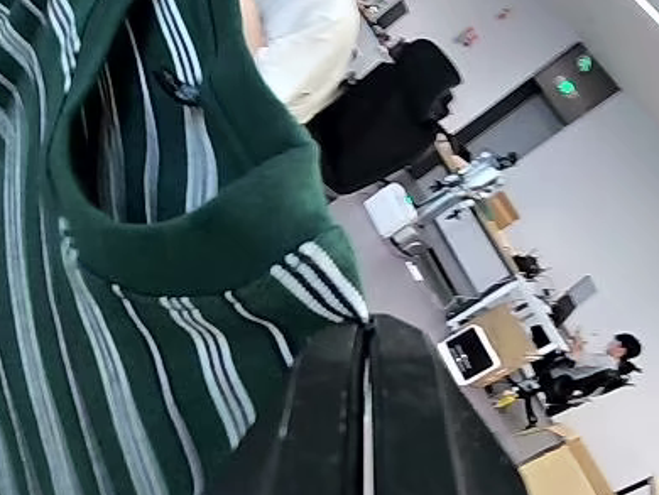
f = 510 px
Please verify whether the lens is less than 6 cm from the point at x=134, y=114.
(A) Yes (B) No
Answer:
B
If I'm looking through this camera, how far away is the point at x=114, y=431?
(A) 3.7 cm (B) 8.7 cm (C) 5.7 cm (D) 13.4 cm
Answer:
D
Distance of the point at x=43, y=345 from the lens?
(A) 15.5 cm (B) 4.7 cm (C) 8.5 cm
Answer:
A
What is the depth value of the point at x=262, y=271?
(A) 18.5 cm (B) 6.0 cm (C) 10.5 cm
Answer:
C
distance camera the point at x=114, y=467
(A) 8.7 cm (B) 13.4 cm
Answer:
B
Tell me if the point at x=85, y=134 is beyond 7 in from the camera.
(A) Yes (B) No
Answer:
B
